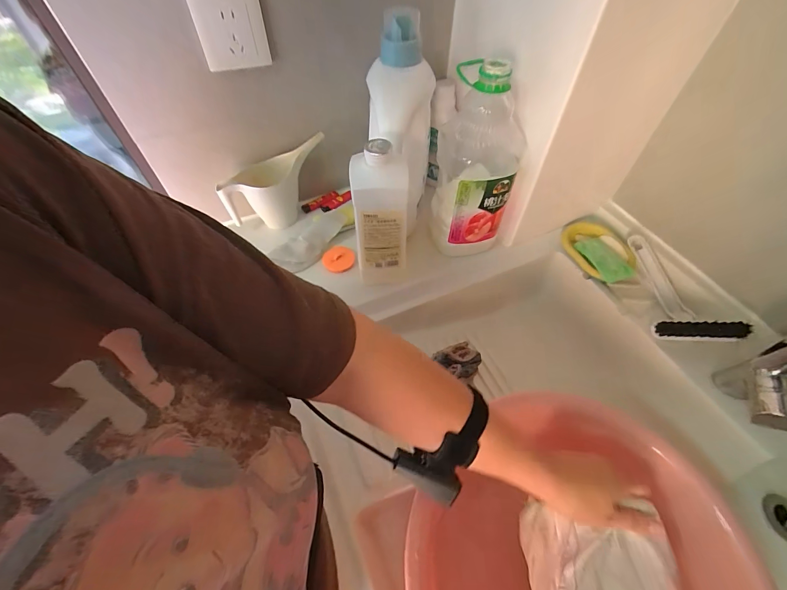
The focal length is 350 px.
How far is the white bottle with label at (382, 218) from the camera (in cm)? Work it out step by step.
Edge pixels: (374, 138), (390, 280)
Actual span ≈ 21.2 cm
Span in pixels = √((390 - 374)² + (280 - 138)²) = 143 px
Depth = focal length · actual span / span in pixels = 350 · 21.2 / 143 = 51.9 cm
